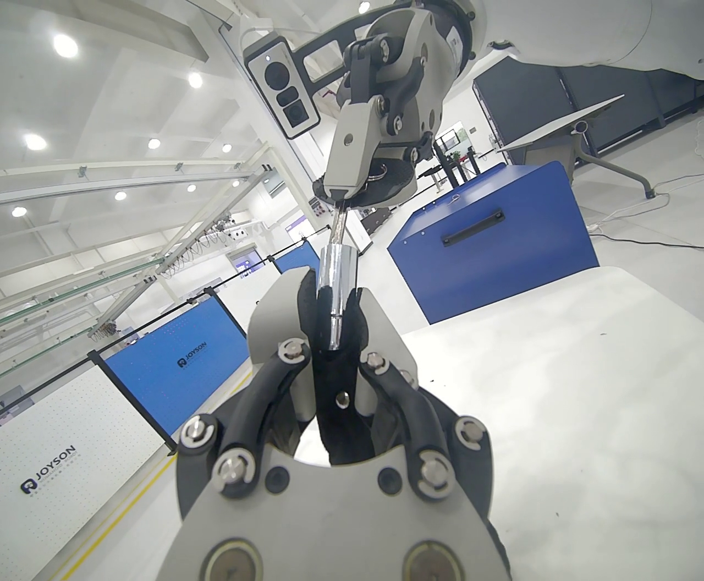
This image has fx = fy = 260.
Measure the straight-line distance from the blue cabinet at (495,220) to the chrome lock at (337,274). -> 59.1 cm
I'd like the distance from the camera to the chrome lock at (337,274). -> 12.4 cm
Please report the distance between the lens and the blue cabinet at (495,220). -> 57.3 cm
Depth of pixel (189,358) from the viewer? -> 324.5 cm
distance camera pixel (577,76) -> 263.4 cm
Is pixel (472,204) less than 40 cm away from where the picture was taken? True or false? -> False
